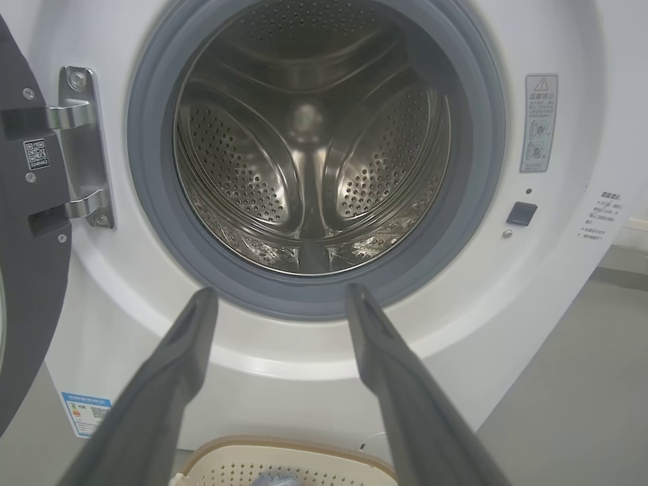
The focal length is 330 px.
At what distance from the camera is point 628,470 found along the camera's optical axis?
0.63 m

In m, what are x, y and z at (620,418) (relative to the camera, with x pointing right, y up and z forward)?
(0.652, -0.386, 0.743)

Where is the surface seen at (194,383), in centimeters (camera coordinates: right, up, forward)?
(-3.3, -3.6, 8.1)

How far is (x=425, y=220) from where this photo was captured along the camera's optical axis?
356 mm

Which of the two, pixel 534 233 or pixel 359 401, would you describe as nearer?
pixel 534 233

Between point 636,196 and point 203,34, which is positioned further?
point 636,196

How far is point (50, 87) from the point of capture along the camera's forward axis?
243 millimetres

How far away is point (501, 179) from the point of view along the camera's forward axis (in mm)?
320

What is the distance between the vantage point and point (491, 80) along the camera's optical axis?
27.6cm

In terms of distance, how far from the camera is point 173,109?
26.5cm

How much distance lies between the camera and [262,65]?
0.56m

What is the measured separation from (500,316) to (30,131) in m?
0.45

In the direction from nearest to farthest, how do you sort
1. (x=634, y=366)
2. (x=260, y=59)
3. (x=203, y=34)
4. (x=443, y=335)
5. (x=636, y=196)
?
(x=203, y=34) → (x=636, y=196) → (x=443, y=335) → (x=260, y=59) → (x=634, y=366)

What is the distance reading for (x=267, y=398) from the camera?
0.42 meters

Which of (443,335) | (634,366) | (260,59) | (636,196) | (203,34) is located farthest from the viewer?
(634,366)

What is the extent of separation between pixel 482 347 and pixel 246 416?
310 mm

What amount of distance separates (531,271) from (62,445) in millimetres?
680

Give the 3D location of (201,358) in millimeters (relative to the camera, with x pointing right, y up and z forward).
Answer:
(-32, -31, 85)

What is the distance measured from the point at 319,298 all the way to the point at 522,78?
0.27 meters

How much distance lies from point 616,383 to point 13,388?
117.7 centimetres

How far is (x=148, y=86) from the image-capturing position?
25.6cm

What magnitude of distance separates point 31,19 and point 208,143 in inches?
15.40

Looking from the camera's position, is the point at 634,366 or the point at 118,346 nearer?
the point at 118,346
